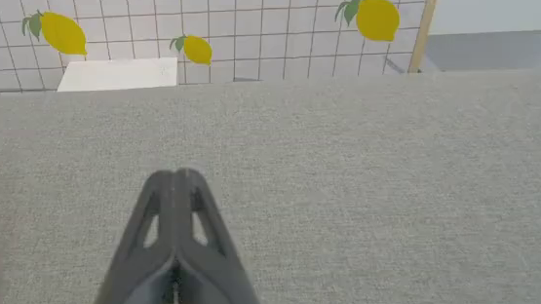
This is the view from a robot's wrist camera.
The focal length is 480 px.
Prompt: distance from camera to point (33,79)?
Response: The depth is 895 mm.

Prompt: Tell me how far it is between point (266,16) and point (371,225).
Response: 673 mm or so.

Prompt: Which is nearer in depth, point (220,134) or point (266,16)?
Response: That would be point (220,134).

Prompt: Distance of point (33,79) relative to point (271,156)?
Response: It comes to 743 mm.

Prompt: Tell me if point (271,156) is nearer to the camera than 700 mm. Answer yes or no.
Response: yes

